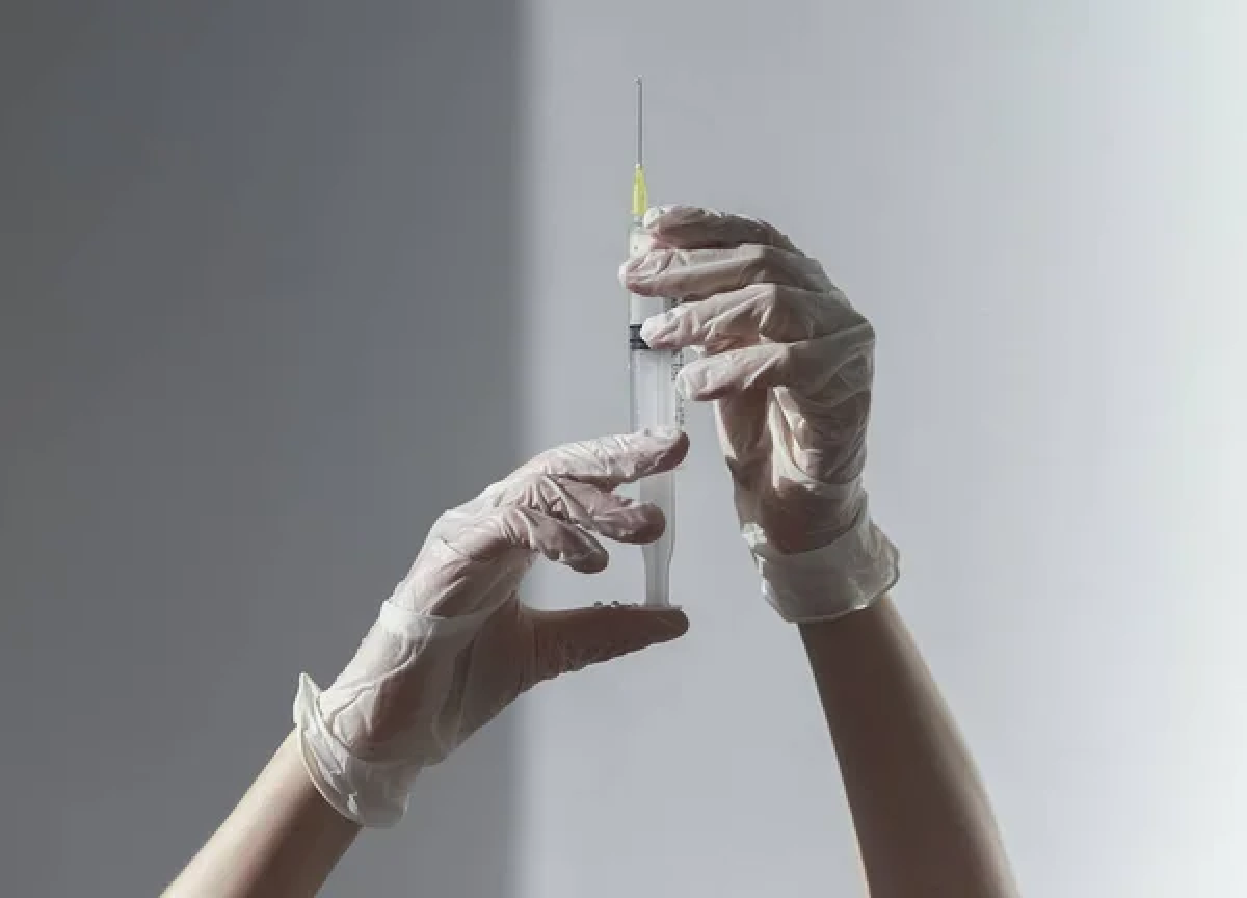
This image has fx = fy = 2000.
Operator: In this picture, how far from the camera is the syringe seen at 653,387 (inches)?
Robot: 33.2 in
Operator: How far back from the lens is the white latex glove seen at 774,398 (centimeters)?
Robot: 83.7 cm
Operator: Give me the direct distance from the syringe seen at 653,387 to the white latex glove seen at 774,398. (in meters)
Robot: 0.051 m
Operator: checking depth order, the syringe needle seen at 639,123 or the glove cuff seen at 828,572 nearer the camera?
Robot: The glove cuff
